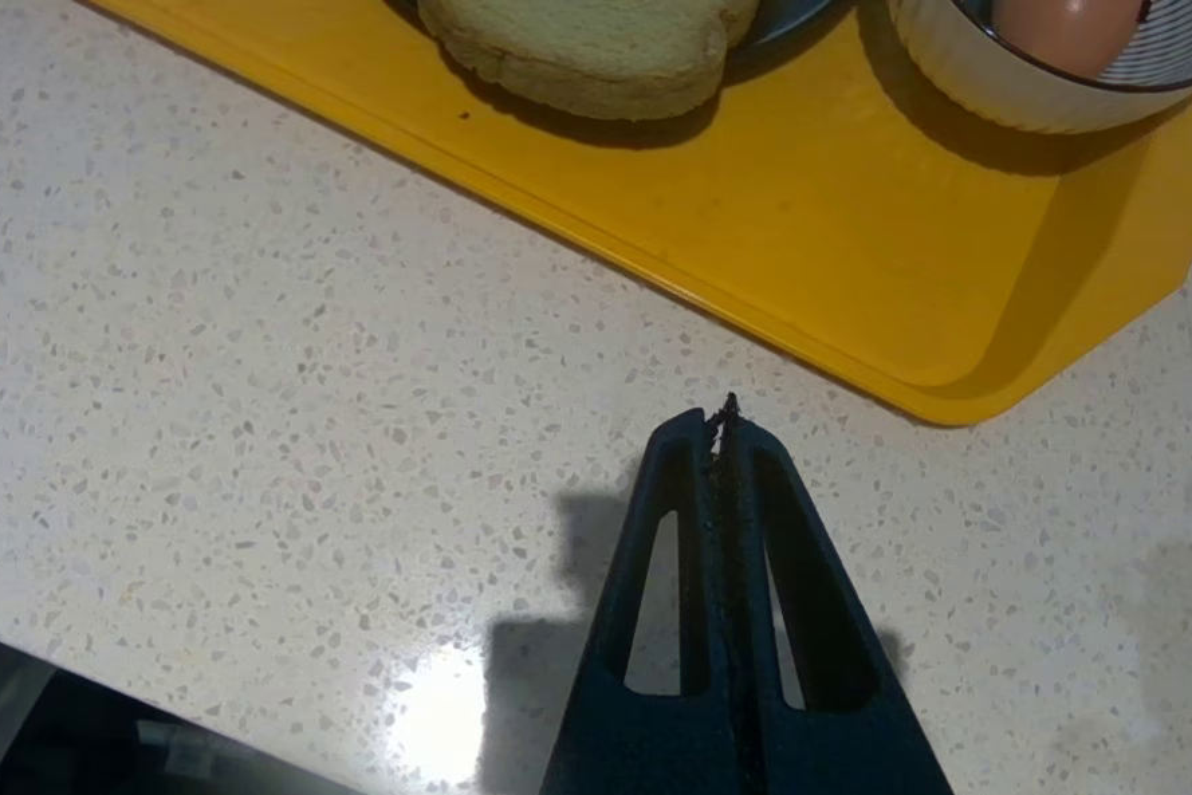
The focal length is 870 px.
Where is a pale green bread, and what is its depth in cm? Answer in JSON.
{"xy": [609, 58], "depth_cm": 22.9}
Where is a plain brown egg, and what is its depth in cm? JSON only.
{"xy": [1074, 48], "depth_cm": 24.0}
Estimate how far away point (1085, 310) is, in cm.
23.9
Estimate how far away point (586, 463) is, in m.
0.257
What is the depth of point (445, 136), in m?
0.265
